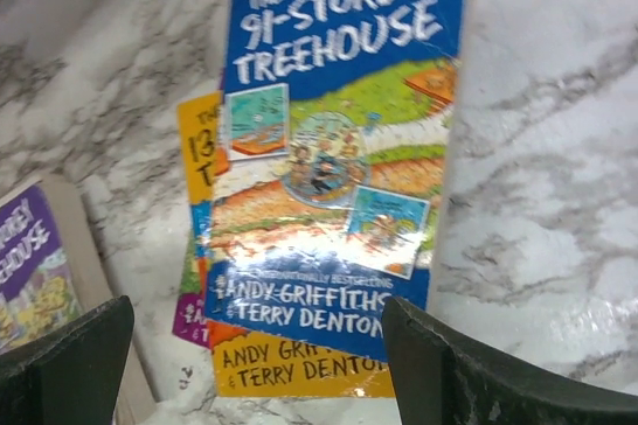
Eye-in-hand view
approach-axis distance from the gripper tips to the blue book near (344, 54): 5.6 inches
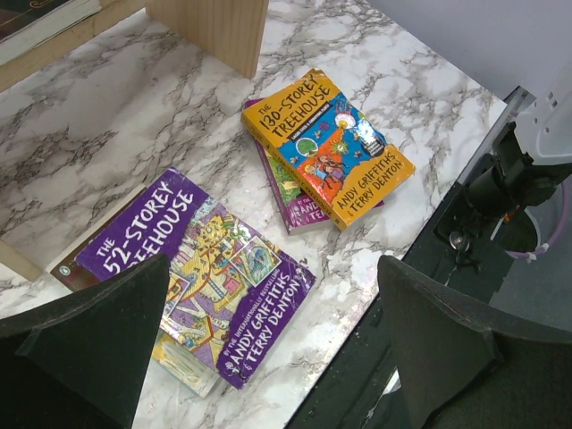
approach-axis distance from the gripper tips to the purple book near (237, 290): 3.4 inches
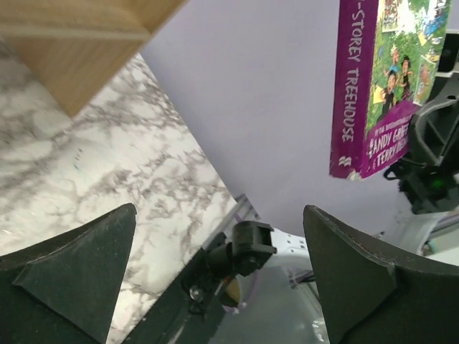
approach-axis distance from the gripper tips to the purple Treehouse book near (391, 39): 4.0 inches
